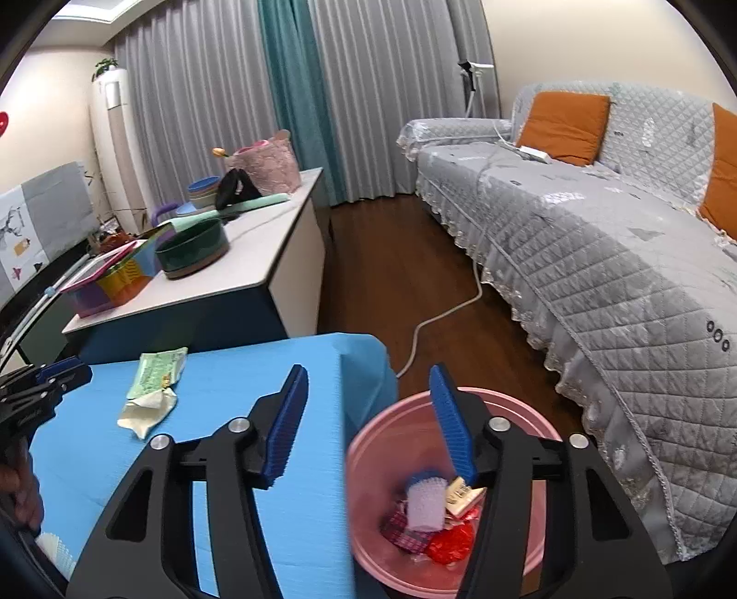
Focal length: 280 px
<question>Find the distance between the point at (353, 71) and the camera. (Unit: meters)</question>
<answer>roughly 1.521 m</answer>
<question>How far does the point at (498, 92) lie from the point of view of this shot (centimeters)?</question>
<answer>roughly 157.6 cm</answer>
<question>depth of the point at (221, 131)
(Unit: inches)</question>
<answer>roughly 64.6 in</answer>
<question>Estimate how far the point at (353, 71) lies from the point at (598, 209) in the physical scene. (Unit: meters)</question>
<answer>roughly 1.935 m</answer>
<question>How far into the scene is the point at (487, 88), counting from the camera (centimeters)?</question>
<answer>roughly 154.9 cm</answer>
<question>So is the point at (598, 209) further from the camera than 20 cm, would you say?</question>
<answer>yes</answer>
